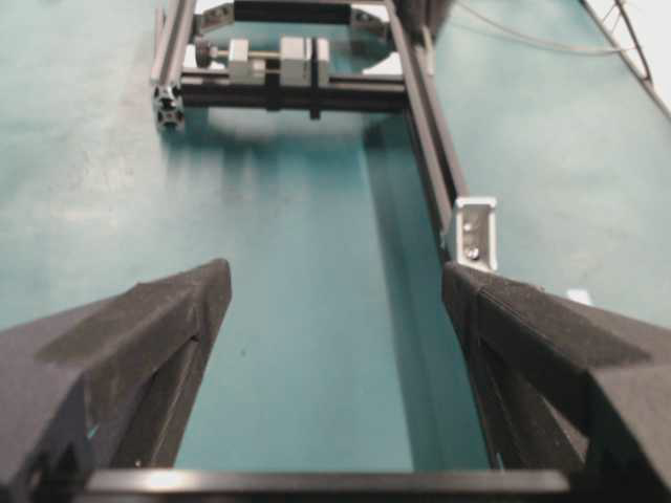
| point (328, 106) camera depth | 44.6 centimetres |
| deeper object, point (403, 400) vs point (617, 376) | point (403, 400) |
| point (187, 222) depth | 38.5 centimetres |
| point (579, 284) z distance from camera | 37.1 centimetres |
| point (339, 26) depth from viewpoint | 56.8 centimetres |
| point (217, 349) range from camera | 32.1 centimetres |
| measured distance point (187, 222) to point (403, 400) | 16.3 centimetres |
